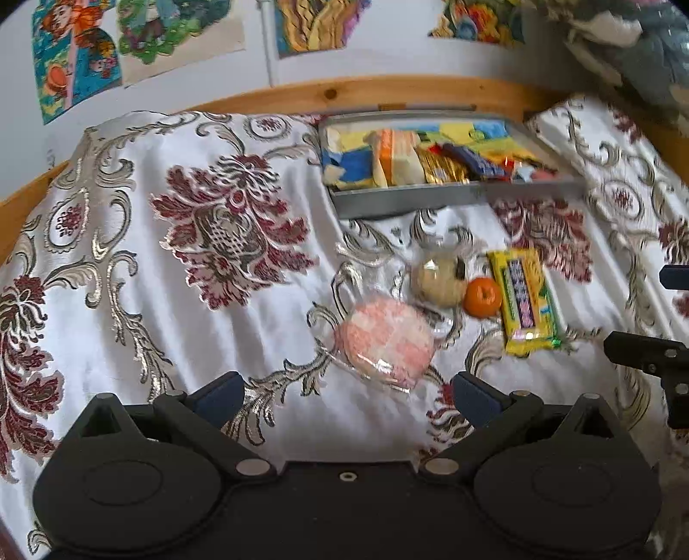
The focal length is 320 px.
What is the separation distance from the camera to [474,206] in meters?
0.34

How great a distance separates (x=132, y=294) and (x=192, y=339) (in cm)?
6.4

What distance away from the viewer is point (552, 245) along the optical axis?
0.976 feet

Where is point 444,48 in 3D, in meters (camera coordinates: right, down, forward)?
(0.189, -0.486, 0.472)

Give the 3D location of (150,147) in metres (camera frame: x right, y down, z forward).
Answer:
(-0.212, -0.160, 0.271)

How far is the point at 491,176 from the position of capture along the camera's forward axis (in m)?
0.32

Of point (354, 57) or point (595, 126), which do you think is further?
point (354, 57)

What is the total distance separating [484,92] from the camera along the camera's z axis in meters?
0.48

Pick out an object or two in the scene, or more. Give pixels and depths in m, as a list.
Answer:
- white cloth (181, 310): 0.216 m
- grey tray (409, 200): 0.337 m
- small orange fruit (482, 297): 0.262 m
- orange-and-cream packet (394, 157): 0.323 m
- wooden rail (388, 93): 0.469 m
- yellow bar pack (526, 297): 0.268 m

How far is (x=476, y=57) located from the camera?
483 mm

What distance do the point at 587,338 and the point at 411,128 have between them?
430 mm

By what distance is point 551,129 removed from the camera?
423 millimetres

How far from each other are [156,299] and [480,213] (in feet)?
1.10

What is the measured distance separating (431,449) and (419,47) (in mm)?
646

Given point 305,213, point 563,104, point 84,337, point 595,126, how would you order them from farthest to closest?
point 563,104
point 595,126
point 305,213
point 84,337

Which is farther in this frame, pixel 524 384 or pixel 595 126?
pixel 595 126

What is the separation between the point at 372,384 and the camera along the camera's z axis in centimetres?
22.8

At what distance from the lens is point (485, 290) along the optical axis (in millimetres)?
263
